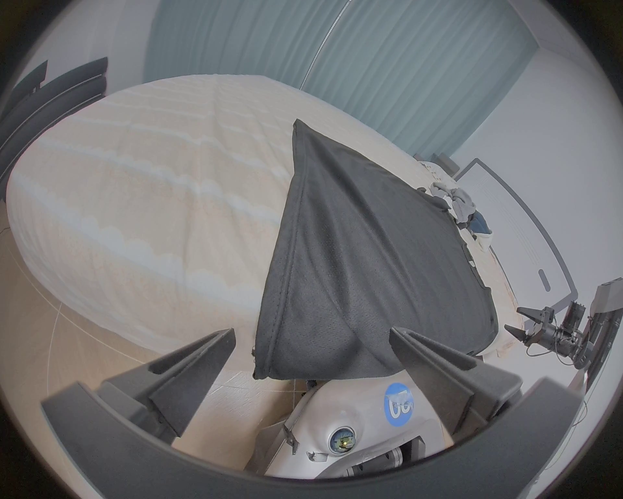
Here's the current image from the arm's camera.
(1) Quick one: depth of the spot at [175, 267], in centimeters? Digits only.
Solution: 9.3
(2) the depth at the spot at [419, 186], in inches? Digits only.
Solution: 21.6
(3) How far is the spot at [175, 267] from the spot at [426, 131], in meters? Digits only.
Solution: 2.071
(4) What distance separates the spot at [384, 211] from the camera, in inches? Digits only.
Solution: 9.9
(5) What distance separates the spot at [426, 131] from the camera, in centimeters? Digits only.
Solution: 125.4
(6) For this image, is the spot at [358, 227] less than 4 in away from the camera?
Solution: no
